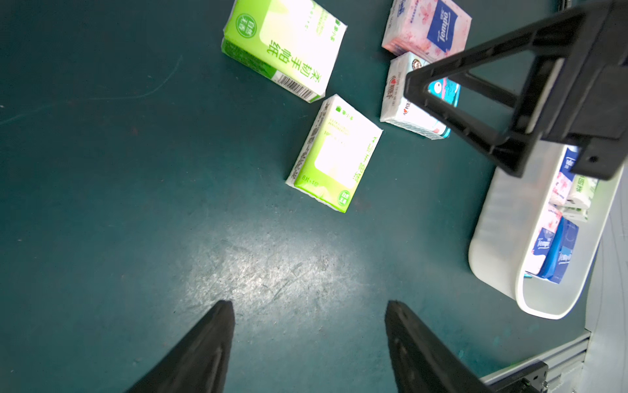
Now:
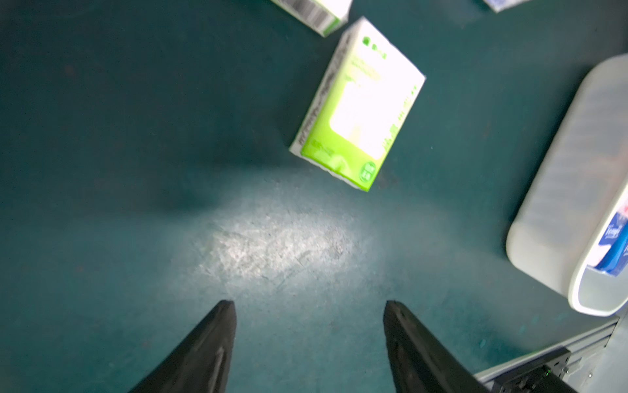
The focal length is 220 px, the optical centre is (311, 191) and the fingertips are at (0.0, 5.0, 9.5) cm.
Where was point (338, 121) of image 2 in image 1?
[320, 162]
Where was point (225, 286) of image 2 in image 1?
[233, 293]
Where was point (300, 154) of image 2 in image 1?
[293, 185]
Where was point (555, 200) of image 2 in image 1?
[500, 219]
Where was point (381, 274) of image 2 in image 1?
[362, 285]
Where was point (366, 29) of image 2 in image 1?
[338, 101]
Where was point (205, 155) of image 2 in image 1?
[222, 187]
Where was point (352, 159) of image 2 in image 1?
[331, 188]
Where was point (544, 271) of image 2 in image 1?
[498, 280]
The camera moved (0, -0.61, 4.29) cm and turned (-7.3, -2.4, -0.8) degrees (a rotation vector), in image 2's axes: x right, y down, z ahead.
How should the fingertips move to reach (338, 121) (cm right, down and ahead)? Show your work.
Match in image 1: (320, 162)
Lens distortion: small, but non-square pixels can throw off triangulation
Estimated depth: about 11.7 cm
Right of the camera: about 1.4 cm
Down from the camera: about -3.5 cm
From the fingertips = (right, down, depth) - fingertips = (1.4, -3.5, 11.7) - (0.0, 5.0, 9.5) = (1.4, -8.5, 2.2) cm
If I closed now, would that point be between the fingertips? no
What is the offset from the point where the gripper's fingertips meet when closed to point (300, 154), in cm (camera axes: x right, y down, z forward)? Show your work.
Match in image 1: (293, 185)
Lens distortion: small
Without the rotation = (293, 185) rotated by (7.3, 2.4, 0.8) degrees = (302, 157)
Disparity in y = 157 - 154 = 3 px, too small to triangulate
Estimated depth: about 12.3 cm
Right of the camera: about -0.6 cm
Down from the camera: about -1.9 cm
From the fingertips = (right, down, depth) - fingertips = (-0.6, -1.9, 12.3) - (0.0, 5.0, 9.5) = (-0.6, -6.9, 2.8) cm
If I closed now, would that point be between the fingertips? no
